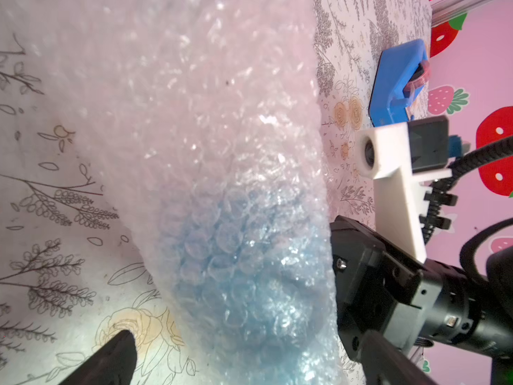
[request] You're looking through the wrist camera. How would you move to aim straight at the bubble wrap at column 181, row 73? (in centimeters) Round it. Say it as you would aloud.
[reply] two centimetres left, nine centimetres up
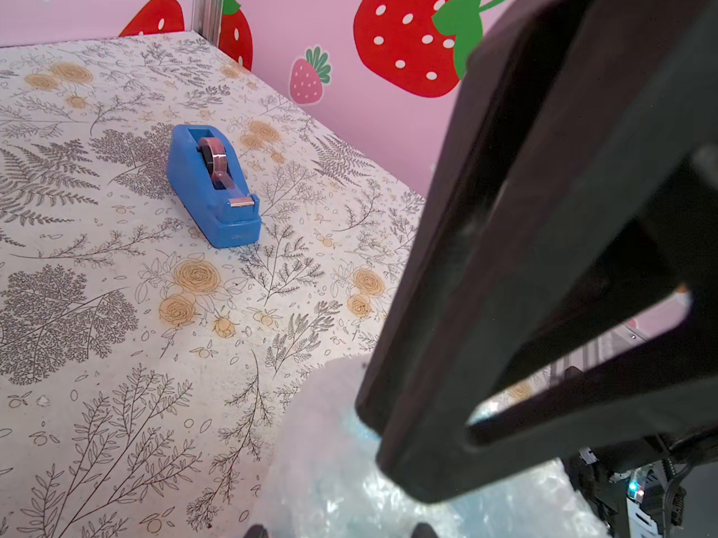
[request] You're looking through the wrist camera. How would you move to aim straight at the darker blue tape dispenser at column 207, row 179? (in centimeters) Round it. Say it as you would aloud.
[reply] twelve centimetres left, five centimetres up
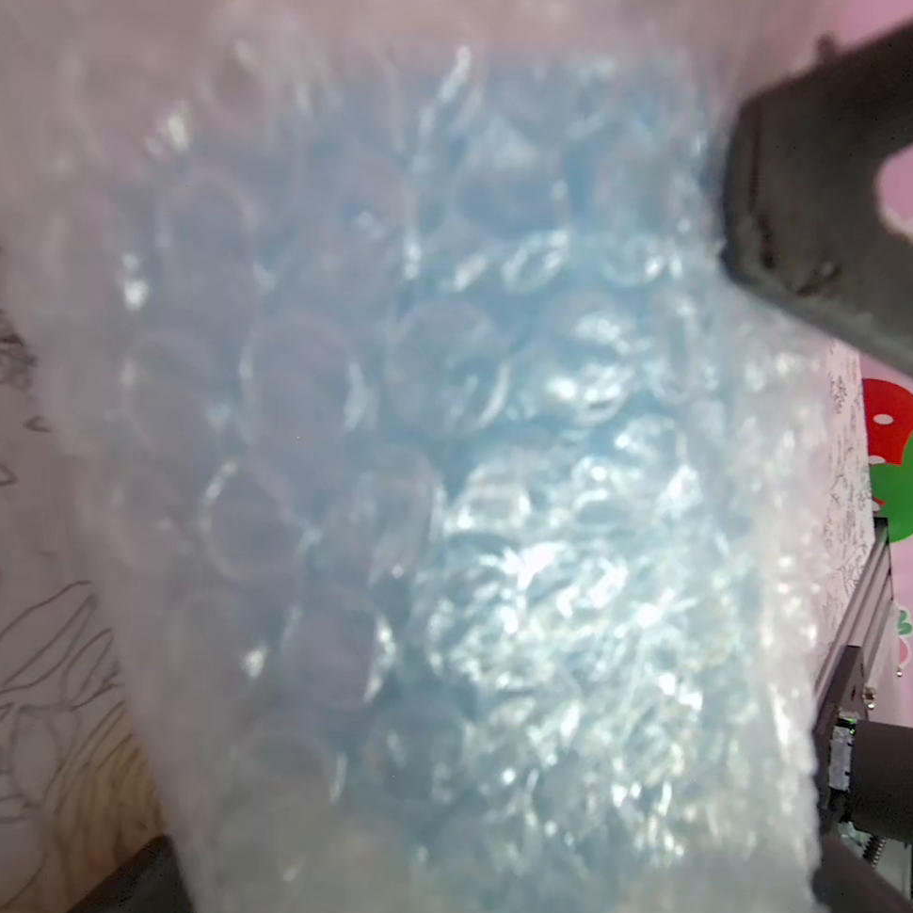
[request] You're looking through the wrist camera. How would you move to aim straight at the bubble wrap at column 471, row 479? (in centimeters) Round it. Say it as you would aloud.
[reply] zero centimetres left, six centimetres up
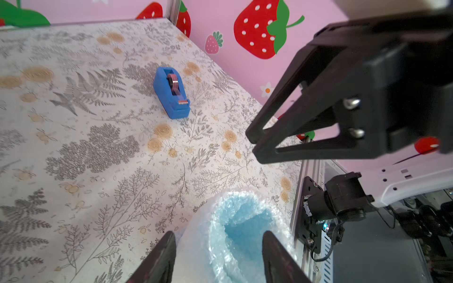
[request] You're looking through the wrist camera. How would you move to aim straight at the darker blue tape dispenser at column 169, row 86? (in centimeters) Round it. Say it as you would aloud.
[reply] twelve centimetres left, four centimetres up
